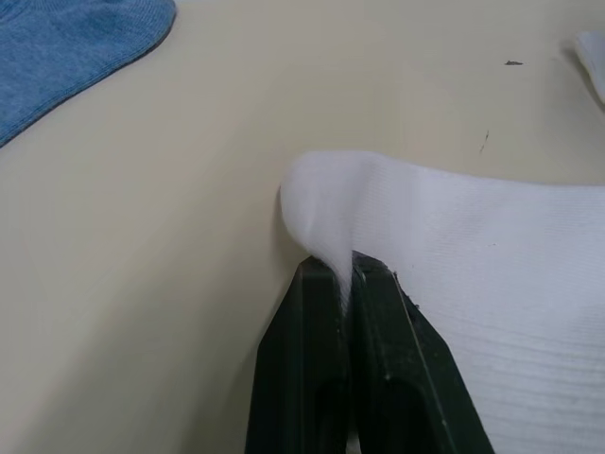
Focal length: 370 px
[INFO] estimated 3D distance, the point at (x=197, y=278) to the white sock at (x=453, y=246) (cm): 7.0
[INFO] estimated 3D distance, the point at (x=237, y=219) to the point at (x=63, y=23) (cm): 13.4
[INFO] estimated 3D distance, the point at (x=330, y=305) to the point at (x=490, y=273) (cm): 5.2
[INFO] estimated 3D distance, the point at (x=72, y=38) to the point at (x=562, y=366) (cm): 20.8
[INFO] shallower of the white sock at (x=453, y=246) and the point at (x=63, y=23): white sock at (x=453, y=246)
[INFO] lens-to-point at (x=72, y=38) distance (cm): 16.0
